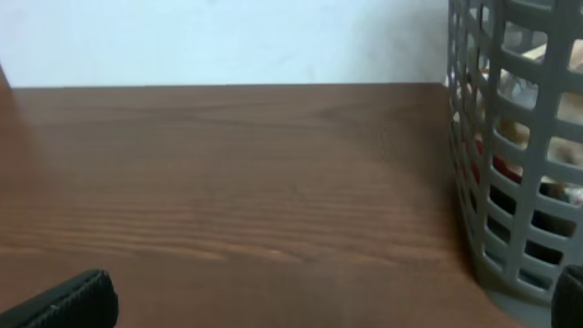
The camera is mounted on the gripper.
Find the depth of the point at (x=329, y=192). ~15.7 inches
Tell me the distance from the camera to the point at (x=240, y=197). ~15.8 inches
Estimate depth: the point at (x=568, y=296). ~3.3 inches
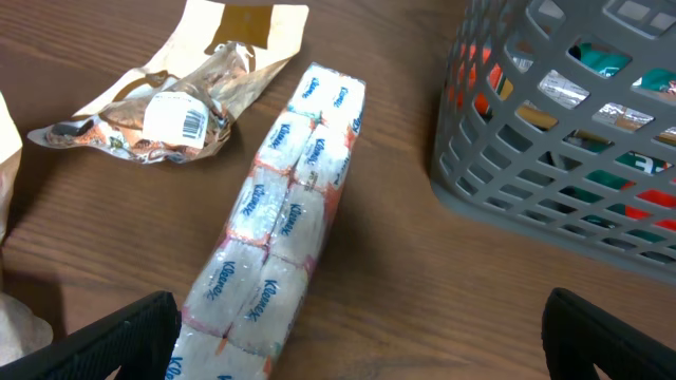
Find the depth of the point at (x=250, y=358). ~6.8 inches
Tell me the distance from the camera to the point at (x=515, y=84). ~7.6 inches
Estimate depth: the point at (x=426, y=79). ~16.4 inches
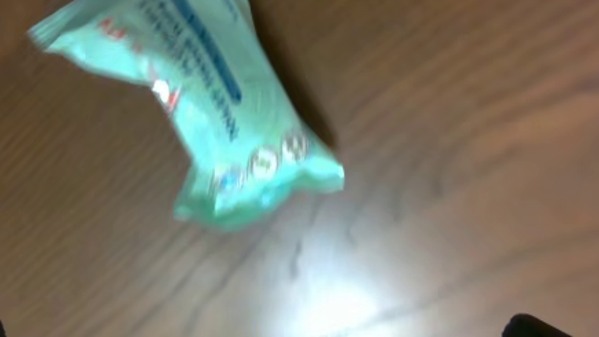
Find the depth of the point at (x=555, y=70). ~8.4 inches
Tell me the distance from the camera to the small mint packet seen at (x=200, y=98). ~6.5 inches
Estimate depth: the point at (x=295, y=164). ~7.5 inches
